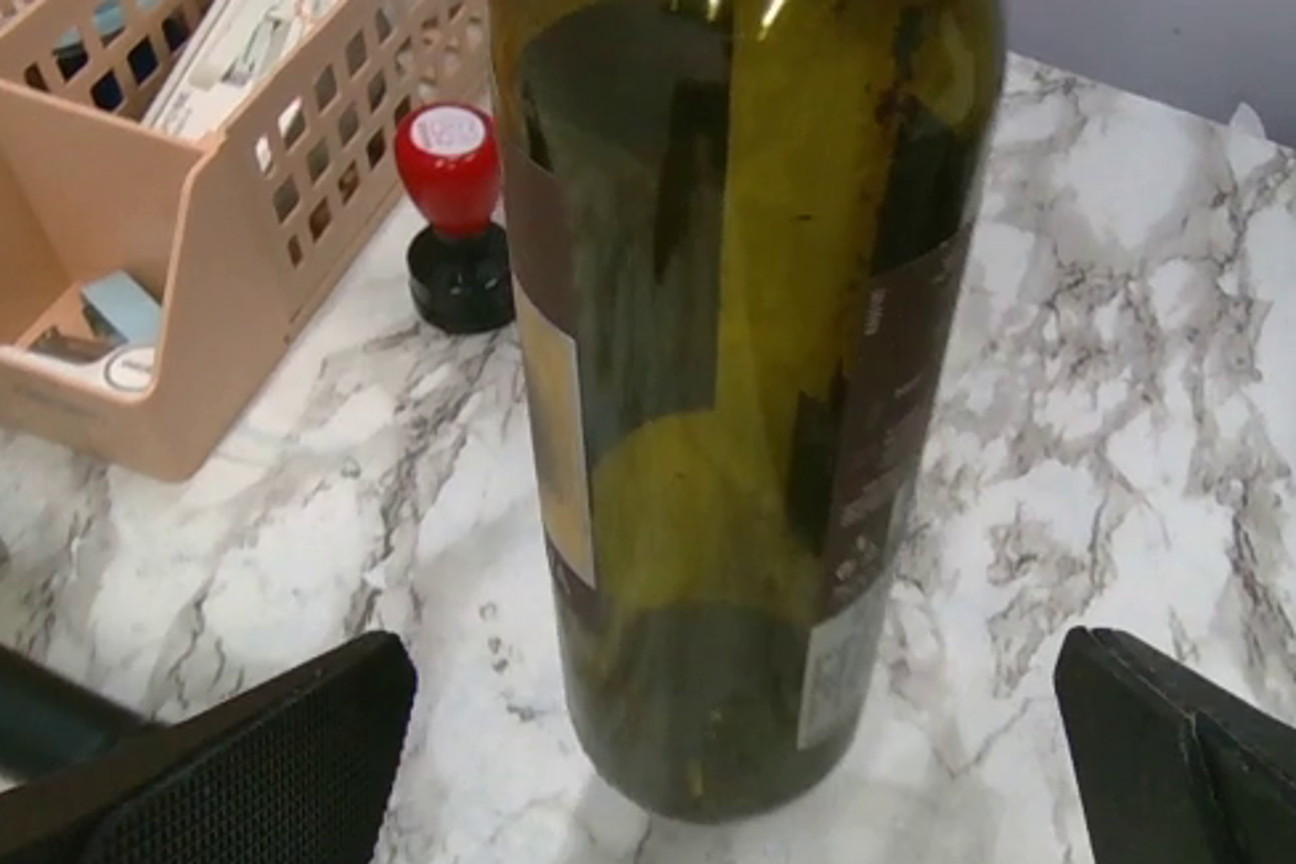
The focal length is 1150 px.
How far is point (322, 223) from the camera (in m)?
0.409
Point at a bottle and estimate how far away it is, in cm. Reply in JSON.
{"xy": [743, 6], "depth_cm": 14.3}
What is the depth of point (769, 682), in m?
0.234
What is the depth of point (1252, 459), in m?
0.434
